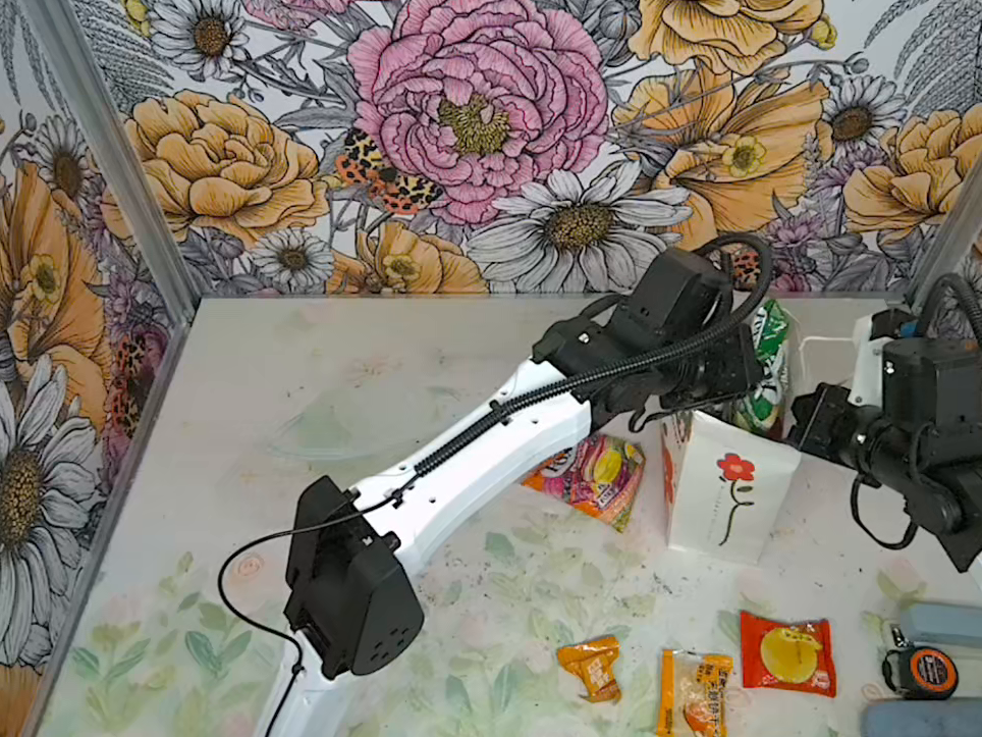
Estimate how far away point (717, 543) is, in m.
0.924
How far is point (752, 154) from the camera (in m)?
1.077
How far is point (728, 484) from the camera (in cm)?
81.9
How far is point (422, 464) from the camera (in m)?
0.534
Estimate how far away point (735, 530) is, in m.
0.883
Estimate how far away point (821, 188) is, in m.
1.122
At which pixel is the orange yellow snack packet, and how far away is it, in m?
(693, 689), 0.836 m
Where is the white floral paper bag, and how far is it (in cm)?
(724, 482), 82.0 cm
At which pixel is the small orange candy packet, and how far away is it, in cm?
(592, 661), 85.5 cm
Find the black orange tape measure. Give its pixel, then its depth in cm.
(922, 673), 83.4 cm
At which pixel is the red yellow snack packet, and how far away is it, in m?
(798, 656), 0.863 m
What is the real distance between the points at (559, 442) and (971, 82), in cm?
82.1
